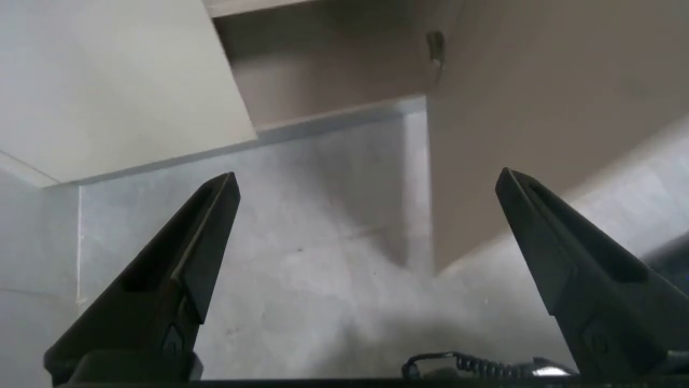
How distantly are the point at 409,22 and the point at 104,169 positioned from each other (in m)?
0.685

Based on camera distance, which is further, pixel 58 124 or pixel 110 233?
pixel 110 233

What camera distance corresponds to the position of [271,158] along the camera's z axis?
794 millimetres

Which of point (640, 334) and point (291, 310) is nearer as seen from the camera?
point (640, 334)

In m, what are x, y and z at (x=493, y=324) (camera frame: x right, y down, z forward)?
(0.290, 0.254, 0.700)

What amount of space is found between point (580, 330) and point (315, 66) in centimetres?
73.0

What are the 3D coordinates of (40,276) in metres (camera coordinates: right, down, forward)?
(-0.550, 0.142, 0.621)

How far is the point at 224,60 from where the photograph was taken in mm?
508

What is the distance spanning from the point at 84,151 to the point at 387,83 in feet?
1.899

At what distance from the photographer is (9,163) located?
0.586 metres

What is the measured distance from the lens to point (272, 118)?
0.700 metres

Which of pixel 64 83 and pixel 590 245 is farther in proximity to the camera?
pixel 64 83

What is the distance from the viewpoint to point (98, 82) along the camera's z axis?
487mm

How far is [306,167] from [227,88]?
267mm

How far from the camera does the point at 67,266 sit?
687 mm

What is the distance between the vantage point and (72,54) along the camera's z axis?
437mm

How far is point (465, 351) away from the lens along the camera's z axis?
683 mm

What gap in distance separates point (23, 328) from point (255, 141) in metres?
0.518

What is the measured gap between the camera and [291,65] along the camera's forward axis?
0.732 meters

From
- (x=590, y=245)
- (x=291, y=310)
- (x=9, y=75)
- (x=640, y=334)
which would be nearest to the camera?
(x=640, y=334)

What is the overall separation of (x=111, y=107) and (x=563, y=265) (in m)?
0.632

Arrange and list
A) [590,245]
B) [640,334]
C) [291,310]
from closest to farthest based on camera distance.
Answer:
[640,334] → [590,245] → [291,310]

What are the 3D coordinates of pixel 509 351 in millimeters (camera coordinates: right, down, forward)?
(317, 303, 689)
